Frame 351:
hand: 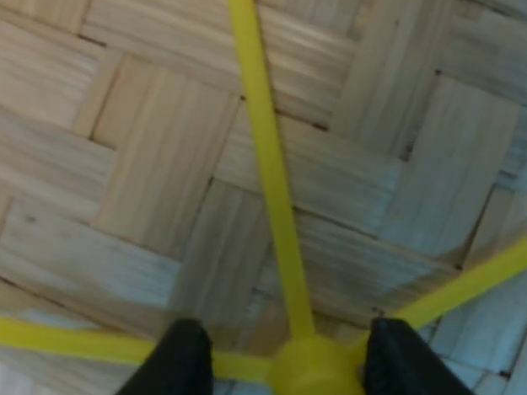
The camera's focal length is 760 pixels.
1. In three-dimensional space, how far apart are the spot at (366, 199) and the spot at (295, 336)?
about 1.0 in
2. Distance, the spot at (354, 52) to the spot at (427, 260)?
about 1.5 in
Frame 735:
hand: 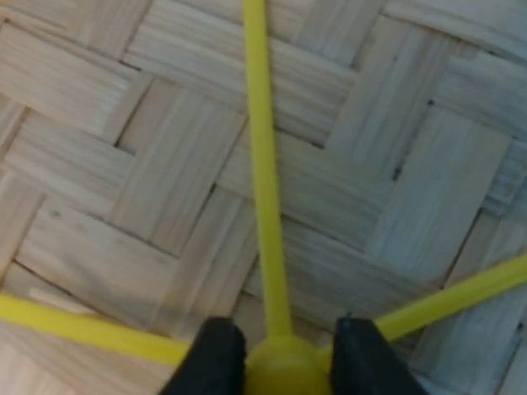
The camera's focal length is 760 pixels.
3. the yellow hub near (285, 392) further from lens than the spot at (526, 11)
no
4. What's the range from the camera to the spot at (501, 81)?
about 5.2 in
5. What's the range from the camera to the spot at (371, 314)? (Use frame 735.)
about 4.8 in
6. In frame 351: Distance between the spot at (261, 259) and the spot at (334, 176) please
about 0.8 in
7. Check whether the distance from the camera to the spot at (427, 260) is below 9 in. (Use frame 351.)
yes
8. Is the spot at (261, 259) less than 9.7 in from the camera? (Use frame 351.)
yes
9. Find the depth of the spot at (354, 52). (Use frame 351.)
about 5.0 in
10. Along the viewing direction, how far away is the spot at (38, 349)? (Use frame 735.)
about 5.5 in
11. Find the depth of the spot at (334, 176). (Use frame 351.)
about 5.1 in
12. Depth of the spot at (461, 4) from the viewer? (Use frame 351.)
about 5.0 in
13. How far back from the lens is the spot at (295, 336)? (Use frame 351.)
about 5.1 in
